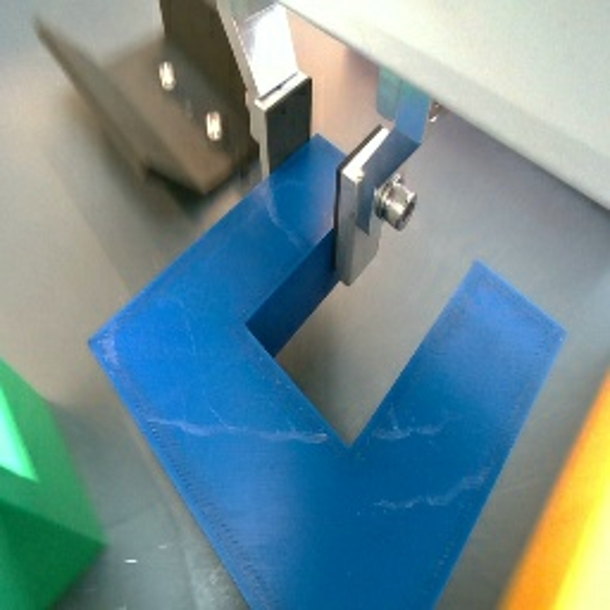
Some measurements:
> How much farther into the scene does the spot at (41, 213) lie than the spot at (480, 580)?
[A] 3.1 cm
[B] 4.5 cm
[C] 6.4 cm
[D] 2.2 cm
C
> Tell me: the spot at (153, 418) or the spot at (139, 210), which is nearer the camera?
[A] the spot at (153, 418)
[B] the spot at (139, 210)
A
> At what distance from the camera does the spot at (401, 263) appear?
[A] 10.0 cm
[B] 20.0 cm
B
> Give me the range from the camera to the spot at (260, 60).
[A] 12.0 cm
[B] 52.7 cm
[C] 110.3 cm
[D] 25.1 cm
A
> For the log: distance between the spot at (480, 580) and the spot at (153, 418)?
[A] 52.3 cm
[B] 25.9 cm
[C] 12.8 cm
C
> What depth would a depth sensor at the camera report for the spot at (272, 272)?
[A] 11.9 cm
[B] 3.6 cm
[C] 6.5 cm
A
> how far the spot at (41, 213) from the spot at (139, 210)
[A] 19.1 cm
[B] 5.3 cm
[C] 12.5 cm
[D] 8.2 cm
B
